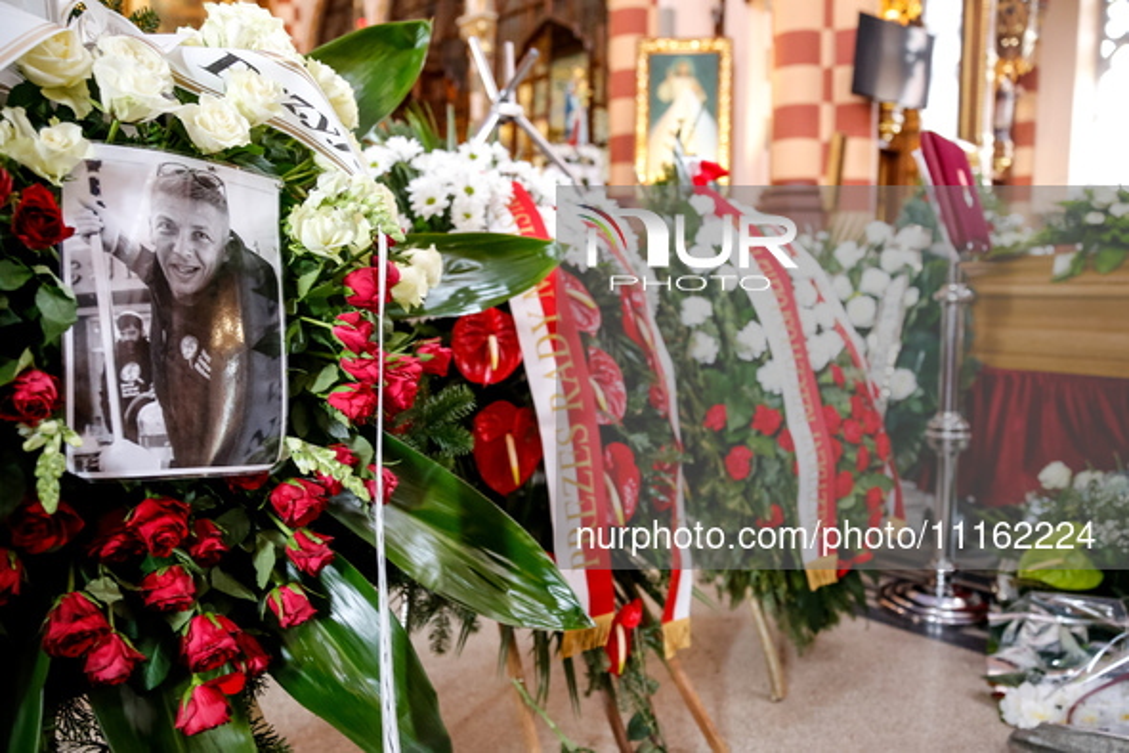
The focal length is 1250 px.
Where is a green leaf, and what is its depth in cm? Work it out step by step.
Pixel: (465, 547)
Opposite edges: (339, 495), (591, 625)
Size in pixels = √((591 − 339)² + (625 − 495)²) = 284 px
Real size ≈ 27.4 cm
Distance from the camera = focal length × real size ÷ size in pixels = 1250 × 27.4 ÷ 284 = 120.6 cm
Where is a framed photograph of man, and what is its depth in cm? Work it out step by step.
Pixel: (174, 318)
Opposite edges: (163, 153), (182, 474)
Size in pixels = √((182 − 163)² + (474 − 153)²) = 322 px
Real size ≈ 28.3 cm
Distance from the camera = focal length × real size ÷ size in pixels = 1250 × 28.3 ÷ 322 = 109.9 cm
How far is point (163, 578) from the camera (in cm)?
107.8
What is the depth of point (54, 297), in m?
1.048
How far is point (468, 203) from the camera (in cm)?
156.5
